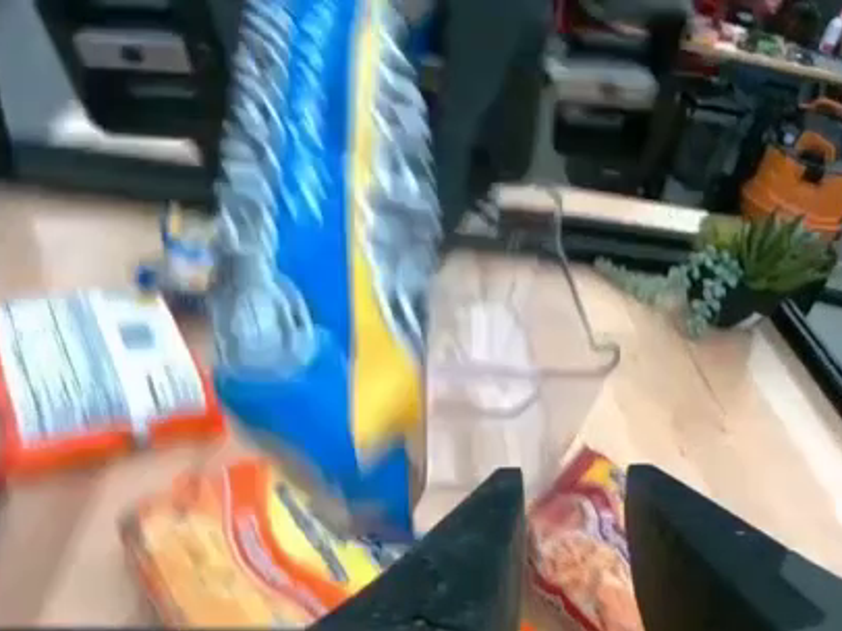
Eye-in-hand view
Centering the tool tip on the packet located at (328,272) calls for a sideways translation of 1.4 in left.
